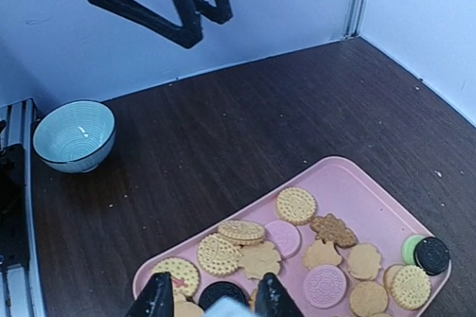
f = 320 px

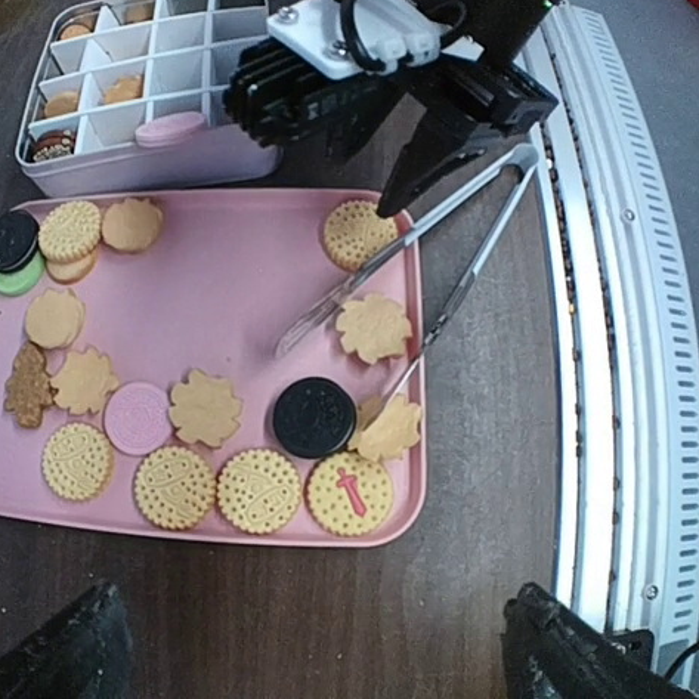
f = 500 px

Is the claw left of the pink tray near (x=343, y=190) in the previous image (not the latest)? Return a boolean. true
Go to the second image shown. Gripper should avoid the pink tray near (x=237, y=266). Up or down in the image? down
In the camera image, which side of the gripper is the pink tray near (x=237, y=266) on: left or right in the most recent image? left
